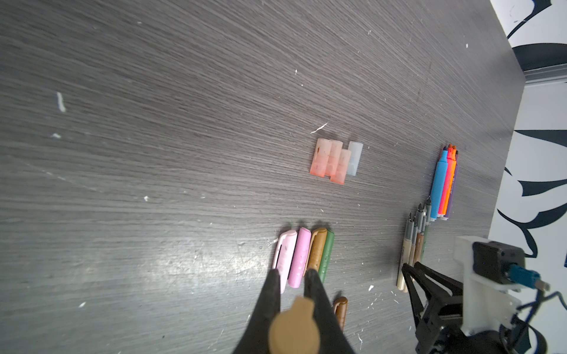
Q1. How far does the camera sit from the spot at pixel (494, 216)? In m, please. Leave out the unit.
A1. 0.611

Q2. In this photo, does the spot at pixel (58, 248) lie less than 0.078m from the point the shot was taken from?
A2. nope

